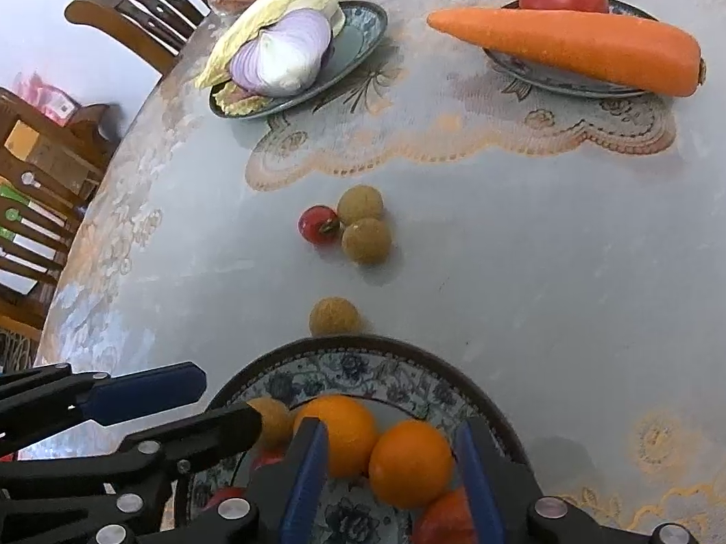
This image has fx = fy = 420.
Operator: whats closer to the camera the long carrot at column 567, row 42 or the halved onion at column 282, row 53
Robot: The long carrot.
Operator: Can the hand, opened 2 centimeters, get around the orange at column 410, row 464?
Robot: No.
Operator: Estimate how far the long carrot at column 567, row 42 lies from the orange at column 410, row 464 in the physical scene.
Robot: About 23.2 centimeters.
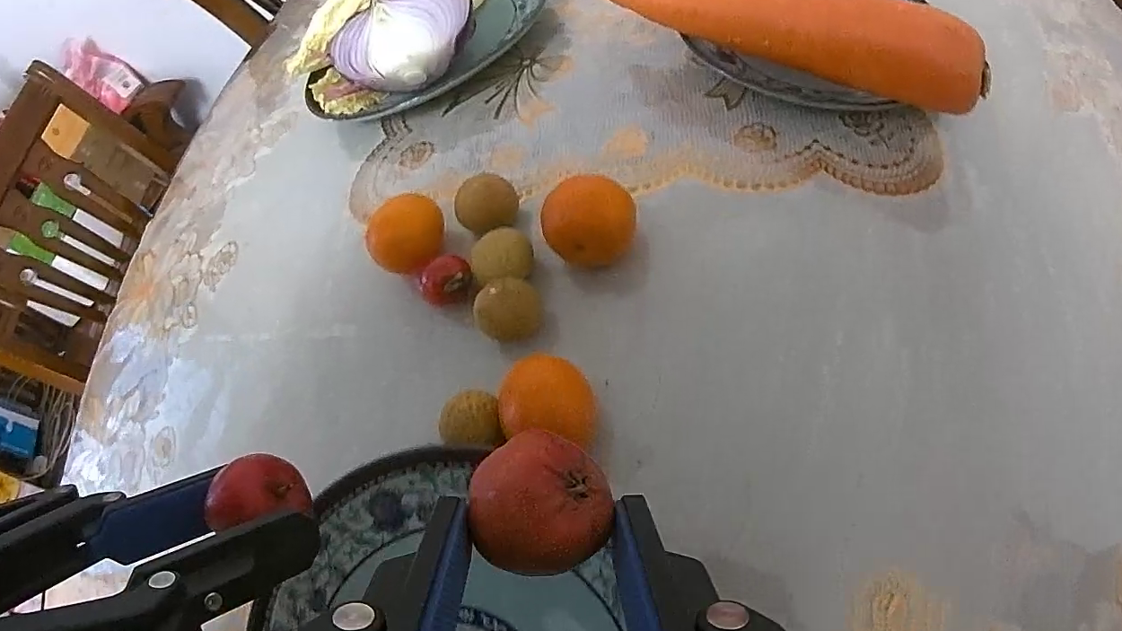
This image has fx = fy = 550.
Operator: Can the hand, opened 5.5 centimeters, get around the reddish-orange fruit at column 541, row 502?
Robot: Yes.
